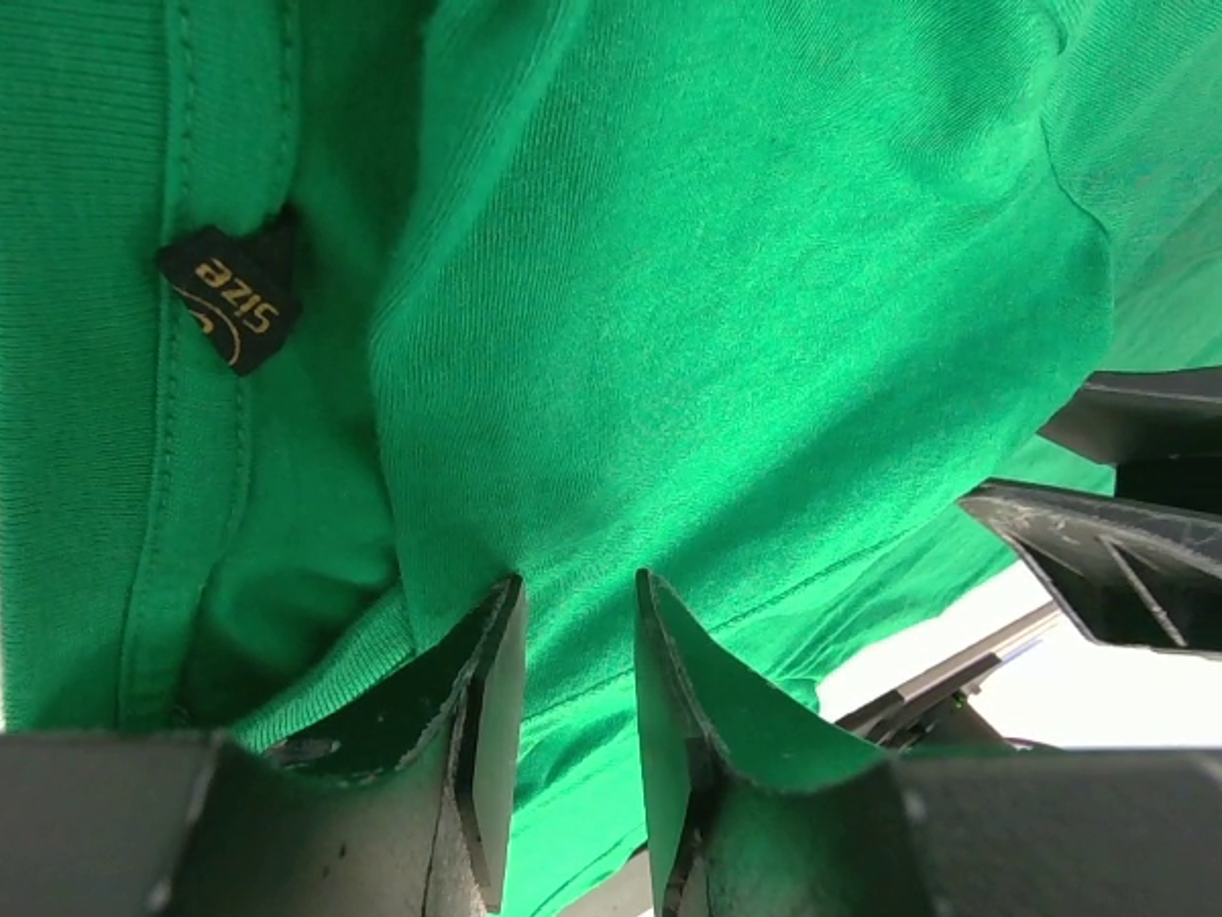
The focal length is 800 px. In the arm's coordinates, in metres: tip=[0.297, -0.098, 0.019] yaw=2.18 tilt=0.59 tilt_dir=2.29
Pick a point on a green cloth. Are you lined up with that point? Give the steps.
Green cloth: pixel (691, 290)
Going straight down, the gripper lands at: (561, 577)
Gap right in the image ~ 0.025 m
Gap up in the image ~ 0.053 m
Image right, in the arm's axes = (cos(yaw), sin(yaw)) = (cos(2.18), sin(2.18)) = (-0.572, 0.820)
Image up, in the arm's axes = (-sin(yaw), cos(yaw)) = (-0.820, -0.572)
Move = gap right * image right + gap up * image up = 0.025 * (-0.572, 0.820) + 0.053 * (-0.820, -0.572) = (-0.058, -0.010) m
New position = tip + move = (0.297, -0.098) + (-0.058, -0.010) = (0.239, -0.108) m
Distance to move = sqrt((-0.058)**2 + (-0.010)**2) = 0.059 m
Lined up (within 0.02 m)? 0.059 >= 0.02, so no
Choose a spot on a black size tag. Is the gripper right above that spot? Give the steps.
Black size tag: pixel (231, 280)
Going straight down, the gripper lands at: (561, 577)
Gap right in the image ~ -0.038 m
Gap up in the image ~ 0.079 m
Image right, in the arm's axes = (cos(yaw), sin(yaw)) = (cos(2.18), sin(2.18)) = (-0.572, 0.820)
Image up, in the arm's axes = (-sin(yaw), cos(yaw)) = (-0.820, -0.572)
Move = gap right * image right + gap up * image up = -0.038 * (-0.572, 0.820) + 0.079 * (-0.820, -0.572) = (-0.043, -0.076) m
New position = tip + move = (0.297, -0.098) + (-0.043, -0.076) = (0.254, -0.174) m
Distance to move = sqrt((-0.043)**2 + (-0.076)**2) = 0.087 m
Lined up (within 0.02 m)? 0.087 >= 0.02, so no
